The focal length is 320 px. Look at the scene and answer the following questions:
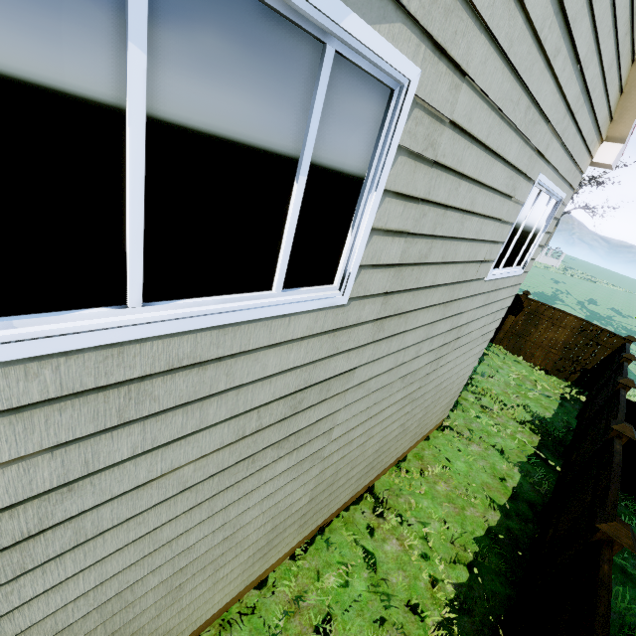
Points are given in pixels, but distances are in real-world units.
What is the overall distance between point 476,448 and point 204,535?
6903 millimetres

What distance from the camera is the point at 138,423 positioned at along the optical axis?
1.56 m

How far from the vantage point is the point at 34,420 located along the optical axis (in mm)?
1218

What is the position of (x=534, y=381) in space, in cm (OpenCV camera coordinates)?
(782, 228, 1151)

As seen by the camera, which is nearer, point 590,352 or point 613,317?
point 590,352

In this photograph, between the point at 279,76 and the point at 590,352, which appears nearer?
the point at 279,76

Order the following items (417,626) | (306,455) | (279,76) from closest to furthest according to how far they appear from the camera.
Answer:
(279,76), (306,455), (417,626)

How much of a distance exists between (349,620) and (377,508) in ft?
5.48

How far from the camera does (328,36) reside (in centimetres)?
130

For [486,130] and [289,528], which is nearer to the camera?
[486,130]

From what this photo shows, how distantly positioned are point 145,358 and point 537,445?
978 cm

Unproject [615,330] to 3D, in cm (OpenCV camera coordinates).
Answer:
(2170, 91, 2319)

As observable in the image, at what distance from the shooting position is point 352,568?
452 centimetres

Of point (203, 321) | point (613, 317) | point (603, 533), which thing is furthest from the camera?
point (613, 317)

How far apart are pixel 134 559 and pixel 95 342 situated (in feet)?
5.60

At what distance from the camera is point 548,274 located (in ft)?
137

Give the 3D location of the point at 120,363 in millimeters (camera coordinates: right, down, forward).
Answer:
(-831, 191, 1340)

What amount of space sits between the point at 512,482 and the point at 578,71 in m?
7.15

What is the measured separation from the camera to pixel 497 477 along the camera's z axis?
6805 mm

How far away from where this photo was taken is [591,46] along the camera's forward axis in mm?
3061

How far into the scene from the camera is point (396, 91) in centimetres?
169

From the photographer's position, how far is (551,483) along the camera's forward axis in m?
7.06

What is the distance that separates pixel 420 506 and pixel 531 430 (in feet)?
16.1
